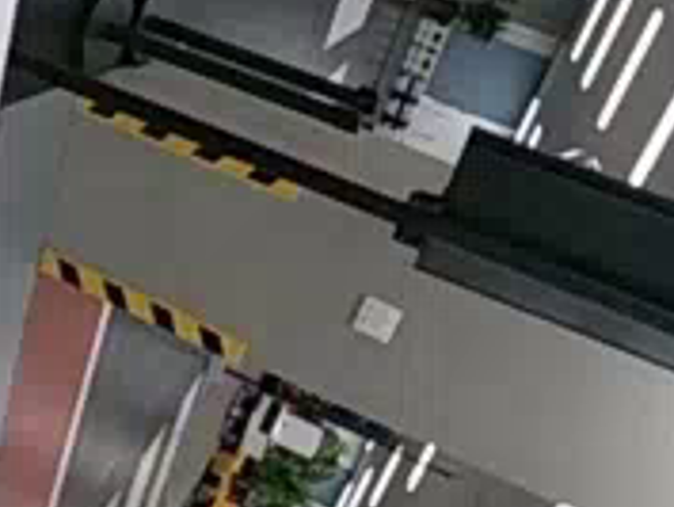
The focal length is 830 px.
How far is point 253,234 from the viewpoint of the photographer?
102.22 inches

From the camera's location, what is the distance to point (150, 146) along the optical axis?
8.383 feet

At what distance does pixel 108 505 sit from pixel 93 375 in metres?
1.967

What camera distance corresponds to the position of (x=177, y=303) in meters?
2.716

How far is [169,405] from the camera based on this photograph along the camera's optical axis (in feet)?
20.389

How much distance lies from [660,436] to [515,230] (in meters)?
1.199

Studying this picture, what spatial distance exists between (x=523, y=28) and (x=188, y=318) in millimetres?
10632

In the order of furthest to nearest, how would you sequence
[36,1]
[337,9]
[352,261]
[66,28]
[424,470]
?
[424,470], [337,9], [352,261], [66,28], [36,1]

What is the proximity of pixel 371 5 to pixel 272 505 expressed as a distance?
18.900 feet

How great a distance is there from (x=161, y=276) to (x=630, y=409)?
1.491 meters

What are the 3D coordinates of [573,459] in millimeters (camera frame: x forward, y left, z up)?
(2660, -707, -629)

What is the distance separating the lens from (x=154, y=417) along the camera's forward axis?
19.283 feet

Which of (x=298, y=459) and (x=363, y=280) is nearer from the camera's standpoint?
(x=363, y=280)

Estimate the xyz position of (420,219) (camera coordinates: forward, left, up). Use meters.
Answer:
(1.696, -0.160, 0.070)

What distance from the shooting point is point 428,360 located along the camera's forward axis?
263.5cm

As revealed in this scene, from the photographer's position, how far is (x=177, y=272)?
2679mm

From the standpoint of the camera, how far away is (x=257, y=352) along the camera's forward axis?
2.722 metres

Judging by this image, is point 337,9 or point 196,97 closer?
point 196,97

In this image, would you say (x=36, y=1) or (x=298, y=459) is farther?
(x=298, y=459)

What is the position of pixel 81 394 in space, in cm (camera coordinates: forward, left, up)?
(394.6, 126.0, -69.6)

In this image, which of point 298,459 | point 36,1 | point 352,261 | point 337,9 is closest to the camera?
point 36,1

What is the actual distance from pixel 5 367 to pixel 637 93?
20.436 ft

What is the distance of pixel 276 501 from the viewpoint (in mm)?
9807
